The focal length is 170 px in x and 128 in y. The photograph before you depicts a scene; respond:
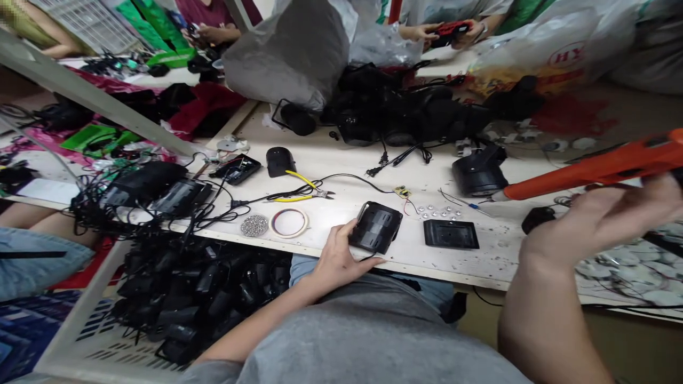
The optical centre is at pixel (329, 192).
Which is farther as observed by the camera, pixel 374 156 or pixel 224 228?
pixel 374 156

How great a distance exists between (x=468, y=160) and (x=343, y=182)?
276mm

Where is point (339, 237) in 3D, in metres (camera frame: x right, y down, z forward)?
(0.018, 0.102, 0.286)

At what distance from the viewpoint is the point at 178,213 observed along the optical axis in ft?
1.26

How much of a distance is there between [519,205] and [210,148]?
0.83m

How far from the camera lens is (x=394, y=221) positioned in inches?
12.38

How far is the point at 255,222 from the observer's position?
0.40 metres

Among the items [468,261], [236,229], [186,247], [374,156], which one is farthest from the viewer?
[186,247]

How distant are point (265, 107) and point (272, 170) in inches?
15.28

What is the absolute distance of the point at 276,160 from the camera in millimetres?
438

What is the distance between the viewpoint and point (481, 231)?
13.69 inches

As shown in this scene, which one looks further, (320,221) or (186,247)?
(186,247)

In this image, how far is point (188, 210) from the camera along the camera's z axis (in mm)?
400

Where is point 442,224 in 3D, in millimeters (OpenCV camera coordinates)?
(225, 82, 330)

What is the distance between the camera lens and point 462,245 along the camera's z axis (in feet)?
1.03

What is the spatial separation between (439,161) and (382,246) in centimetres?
33.4

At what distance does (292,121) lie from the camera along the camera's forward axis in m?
0.50

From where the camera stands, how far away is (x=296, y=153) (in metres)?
0.49

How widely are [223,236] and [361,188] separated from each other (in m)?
0.36

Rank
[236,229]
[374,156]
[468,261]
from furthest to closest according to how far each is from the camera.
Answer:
1. [374,156]
2. [236,229]
3. [468,261]

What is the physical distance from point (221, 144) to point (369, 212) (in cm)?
52.4

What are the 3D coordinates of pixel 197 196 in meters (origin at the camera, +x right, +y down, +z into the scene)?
(-0.326, 0.011, 0.407)

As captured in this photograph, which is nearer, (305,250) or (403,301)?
(403,301)
